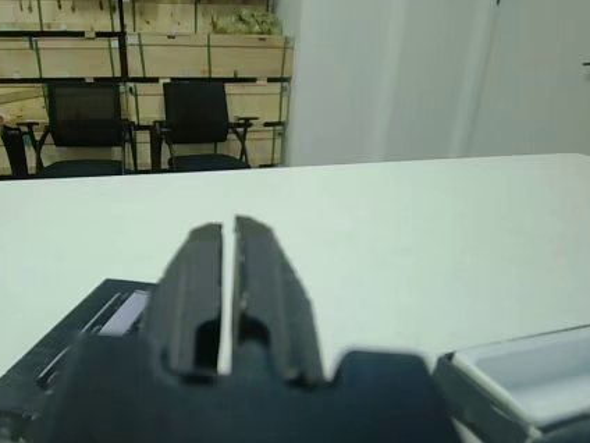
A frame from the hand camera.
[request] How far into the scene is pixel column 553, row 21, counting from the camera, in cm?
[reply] 272.7 cm
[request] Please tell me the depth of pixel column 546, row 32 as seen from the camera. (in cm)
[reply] 277.1 cm
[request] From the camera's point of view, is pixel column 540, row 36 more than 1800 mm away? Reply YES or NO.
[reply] YES
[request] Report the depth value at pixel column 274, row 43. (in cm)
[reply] 285.0 cm
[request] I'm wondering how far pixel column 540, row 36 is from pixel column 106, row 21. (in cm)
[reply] 261.5 cm
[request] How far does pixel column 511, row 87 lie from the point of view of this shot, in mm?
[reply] 2978 mm
